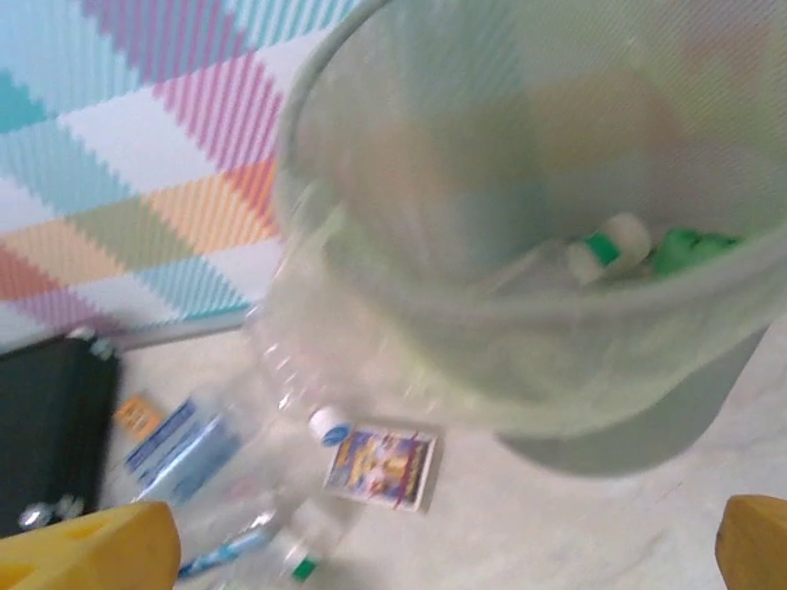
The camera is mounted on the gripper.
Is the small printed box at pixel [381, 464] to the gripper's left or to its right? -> Should be left.
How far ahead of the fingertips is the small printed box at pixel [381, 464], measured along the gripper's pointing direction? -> That'd be 284 millimeters.
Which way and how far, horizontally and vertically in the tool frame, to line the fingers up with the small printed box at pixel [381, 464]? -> Move the gripper 50 millimeters to the left and 230 millimeters down.
